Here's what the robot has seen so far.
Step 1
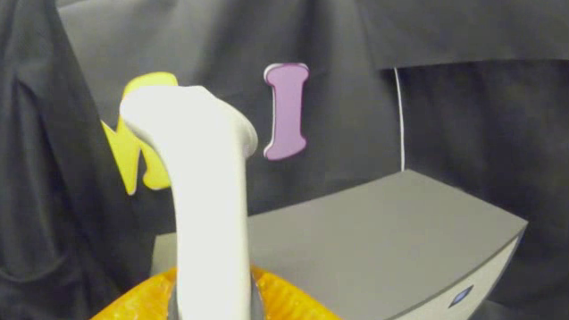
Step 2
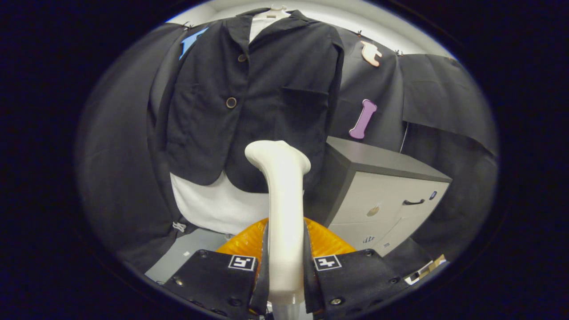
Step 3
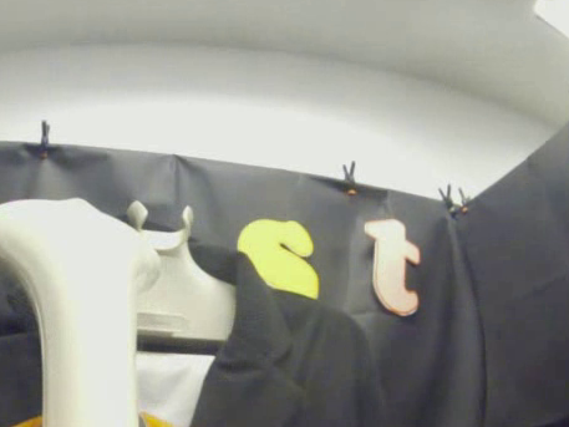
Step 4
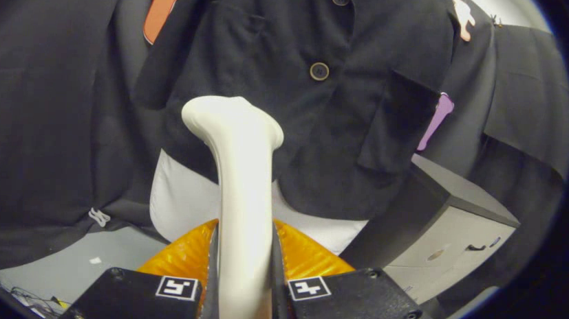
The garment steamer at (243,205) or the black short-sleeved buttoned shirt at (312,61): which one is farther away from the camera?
The black short-sleeved buttoned shirt
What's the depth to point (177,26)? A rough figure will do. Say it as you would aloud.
Two hundred twenty-nine millimetres
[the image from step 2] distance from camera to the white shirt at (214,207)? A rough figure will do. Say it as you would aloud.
Two hundred ninety-three millimetres
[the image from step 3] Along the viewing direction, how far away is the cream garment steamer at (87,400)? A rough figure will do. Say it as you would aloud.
Ninety-five millimetres
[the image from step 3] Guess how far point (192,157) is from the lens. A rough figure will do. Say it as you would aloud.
One thousand forty millimetres
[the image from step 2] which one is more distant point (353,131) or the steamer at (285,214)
Point (353,131)
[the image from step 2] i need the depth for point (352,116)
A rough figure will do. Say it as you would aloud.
Eight hundred two millimetres
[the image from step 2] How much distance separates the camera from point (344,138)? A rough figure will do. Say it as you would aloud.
Eight hundred sixty millimetres
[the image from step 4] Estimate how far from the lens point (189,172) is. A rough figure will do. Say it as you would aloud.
Two hundred eighty-eight millimetres
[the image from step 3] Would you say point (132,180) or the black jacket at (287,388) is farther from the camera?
Point (132,180)
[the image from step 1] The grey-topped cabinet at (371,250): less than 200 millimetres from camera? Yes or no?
No
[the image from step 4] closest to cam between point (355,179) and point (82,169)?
Point (355,179)
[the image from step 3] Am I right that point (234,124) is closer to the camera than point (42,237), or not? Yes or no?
No
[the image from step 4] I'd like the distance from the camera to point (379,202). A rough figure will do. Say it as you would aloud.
Three hundred twenty-two millimetres
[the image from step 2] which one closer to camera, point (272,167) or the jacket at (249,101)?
Point (272,167)
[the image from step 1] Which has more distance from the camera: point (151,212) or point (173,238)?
Point (151,212)
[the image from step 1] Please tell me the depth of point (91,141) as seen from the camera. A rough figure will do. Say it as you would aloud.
Two hundred forty-four millimetres
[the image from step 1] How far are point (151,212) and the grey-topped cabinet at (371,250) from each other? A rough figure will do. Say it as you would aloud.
Five hundred seventy-three millimetres
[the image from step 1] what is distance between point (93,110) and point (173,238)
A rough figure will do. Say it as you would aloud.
Two hundred ninety-nine millimetres
